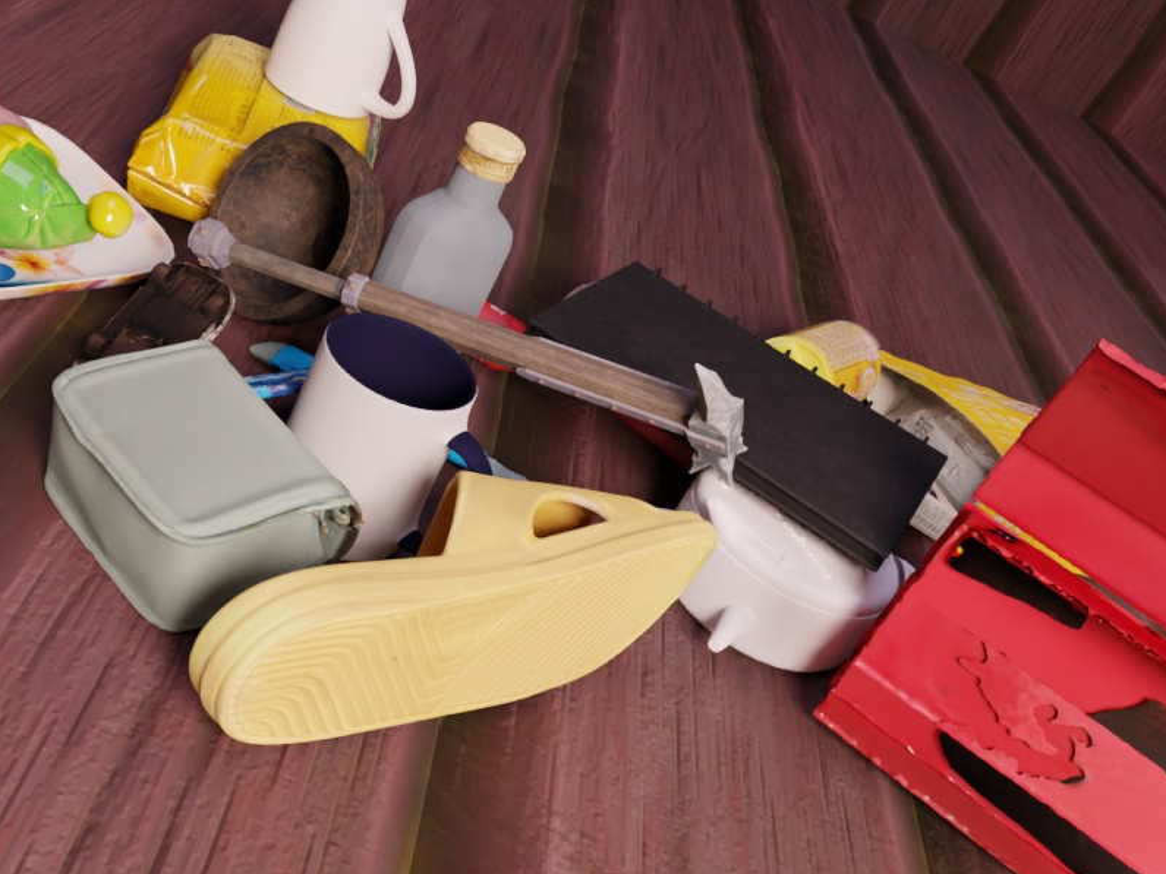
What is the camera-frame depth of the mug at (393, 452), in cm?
65.9
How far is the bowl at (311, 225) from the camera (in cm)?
81.0
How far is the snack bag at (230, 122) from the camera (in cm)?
94.2
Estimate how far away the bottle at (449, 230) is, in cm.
78.6
